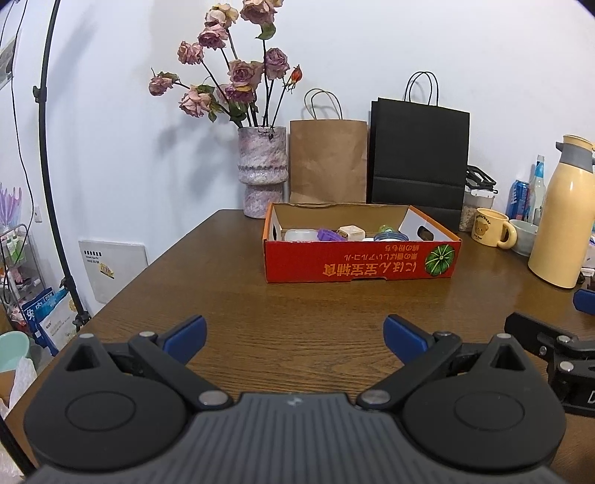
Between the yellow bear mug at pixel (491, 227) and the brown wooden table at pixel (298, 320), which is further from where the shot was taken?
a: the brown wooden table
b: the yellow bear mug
b
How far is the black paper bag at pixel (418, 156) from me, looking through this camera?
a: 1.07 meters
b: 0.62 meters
b
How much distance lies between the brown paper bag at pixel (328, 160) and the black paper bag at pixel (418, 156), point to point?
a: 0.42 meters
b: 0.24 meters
b
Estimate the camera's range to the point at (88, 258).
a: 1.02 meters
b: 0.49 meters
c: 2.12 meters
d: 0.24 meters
a
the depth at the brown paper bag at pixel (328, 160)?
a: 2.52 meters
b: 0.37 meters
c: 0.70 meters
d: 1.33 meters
c
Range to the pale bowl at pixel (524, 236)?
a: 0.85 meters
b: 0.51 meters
b
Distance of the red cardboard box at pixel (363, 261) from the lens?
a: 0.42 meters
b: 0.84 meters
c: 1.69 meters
a
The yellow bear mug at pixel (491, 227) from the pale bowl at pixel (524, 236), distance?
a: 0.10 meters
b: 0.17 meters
a
